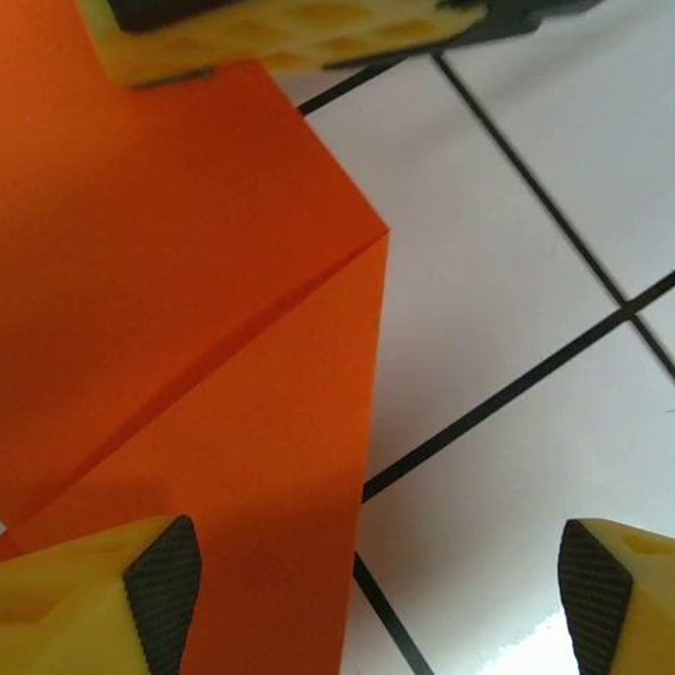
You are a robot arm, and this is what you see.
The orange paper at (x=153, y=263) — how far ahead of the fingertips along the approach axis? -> Looks like 0.026 m.
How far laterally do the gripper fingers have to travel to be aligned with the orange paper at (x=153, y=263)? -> 0.040 m to the left, approximately.
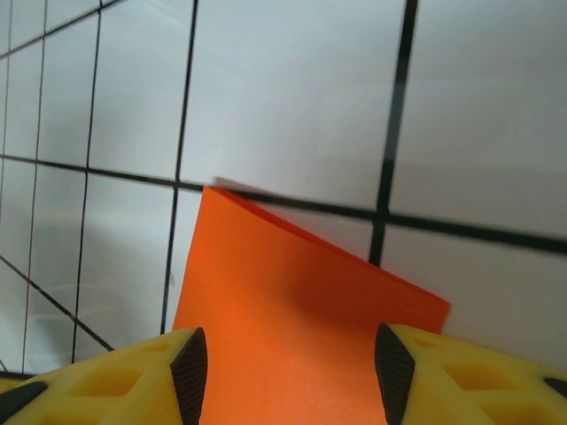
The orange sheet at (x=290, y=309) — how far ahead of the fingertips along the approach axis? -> Looks like 0.021 m.
